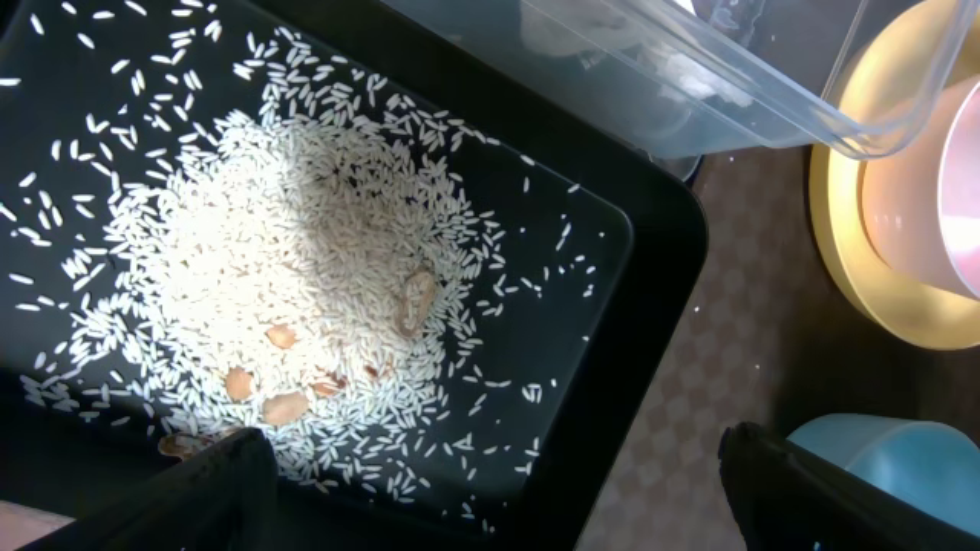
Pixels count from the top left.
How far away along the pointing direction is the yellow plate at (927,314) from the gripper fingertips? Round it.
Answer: 17 centimeters
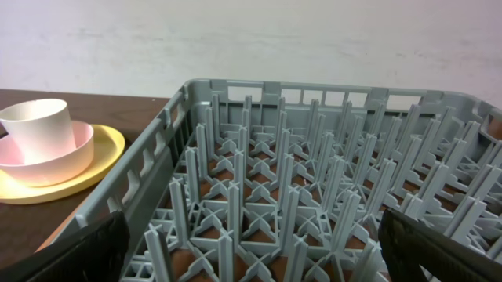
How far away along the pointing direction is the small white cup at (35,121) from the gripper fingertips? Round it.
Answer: 22 centimeters
